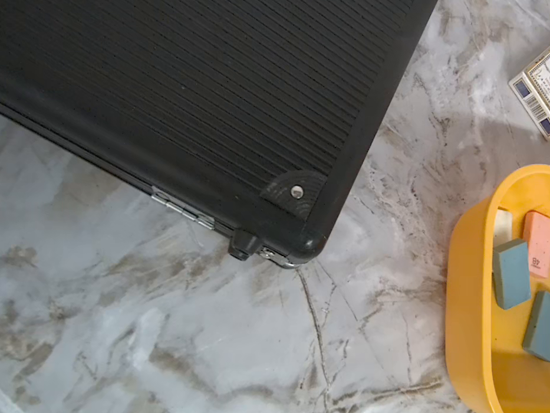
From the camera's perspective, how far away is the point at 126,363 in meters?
0.236

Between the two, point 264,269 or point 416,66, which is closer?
point 264,269

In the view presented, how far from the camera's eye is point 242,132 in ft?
0.674

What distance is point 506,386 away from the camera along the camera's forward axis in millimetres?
249

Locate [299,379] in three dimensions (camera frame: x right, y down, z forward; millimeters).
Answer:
(16, 98, 241)

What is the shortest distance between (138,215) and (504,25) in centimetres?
31.8

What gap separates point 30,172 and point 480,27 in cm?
32.7

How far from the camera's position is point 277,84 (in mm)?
212

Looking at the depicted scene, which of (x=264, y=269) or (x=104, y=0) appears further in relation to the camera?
(x=264, y=269)

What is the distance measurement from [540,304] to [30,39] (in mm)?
326

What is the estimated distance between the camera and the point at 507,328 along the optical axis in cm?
25.8

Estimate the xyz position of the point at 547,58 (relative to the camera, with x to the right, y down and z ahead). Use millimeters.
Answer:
(226, -118, 294)

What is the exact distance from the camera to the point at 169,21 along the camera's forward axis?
0.214 meters

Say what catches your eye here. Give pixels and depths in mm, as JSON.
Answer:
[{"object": "black case", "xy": [124, 46], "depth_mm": 209}]

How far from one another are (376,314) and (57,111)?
19.5cm

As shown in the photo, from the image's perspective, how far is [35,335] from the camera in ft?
0.772

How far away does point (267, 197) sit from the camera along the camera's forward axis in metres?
0.196
